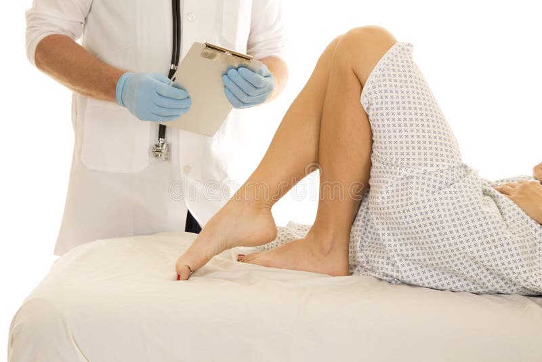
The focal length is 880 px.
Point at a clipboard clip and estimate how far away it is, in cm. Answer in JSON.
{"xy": [225, 55], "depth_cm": 204.1}
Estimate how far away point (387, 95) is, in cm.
189.3
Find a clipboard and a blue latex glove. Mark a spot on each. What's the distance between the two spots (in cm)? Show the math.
Clipboard: pixel (207, 86), depth ≈ 213.9 cm
Blue latex glove: pixel (152, 97), depth ≈ 207.7 cm
Offset across the image ≈ 13.0 cm
Depth offset = 213.9 - 207.7 = 6.2 cm
Total distance = sqrt(offset across the image^2 + depth offset^2) = sqrt(13.0^2 + 6.2^2) = 14.4 cm
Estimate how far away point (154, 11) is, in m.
2.270
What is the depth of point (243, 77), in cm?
212.4
